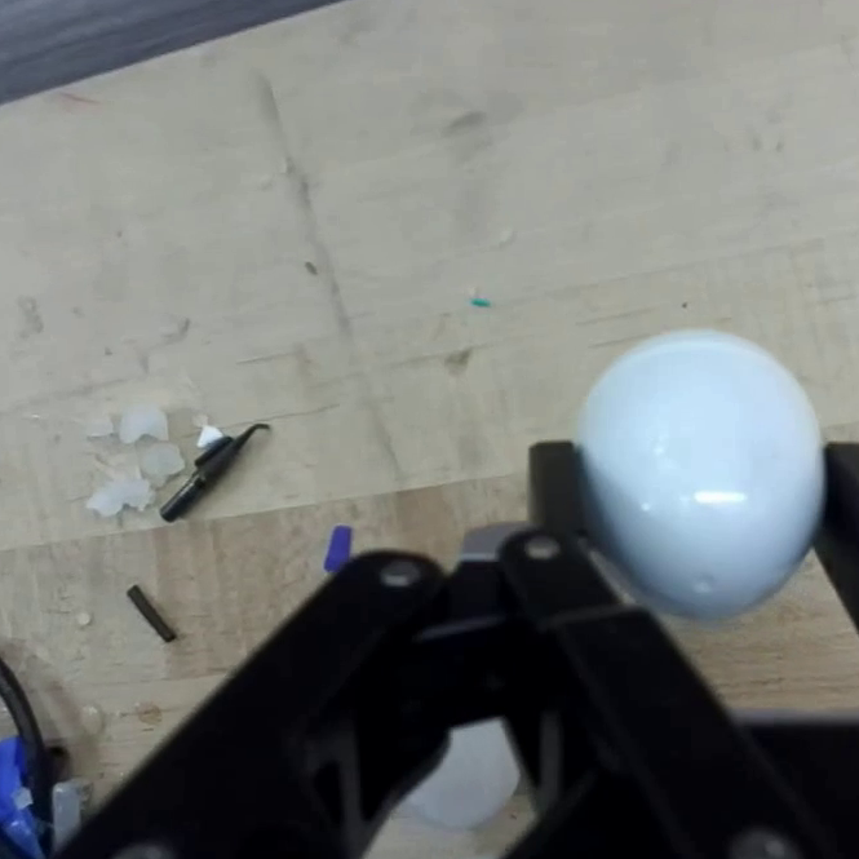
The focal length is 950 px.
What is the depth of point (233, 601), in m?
0.283
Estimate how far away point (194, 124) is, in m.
0.276
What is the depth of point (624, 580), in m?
0.159
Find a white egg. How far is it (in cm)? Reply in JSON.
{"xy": [707, 470], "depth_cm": 15.1}
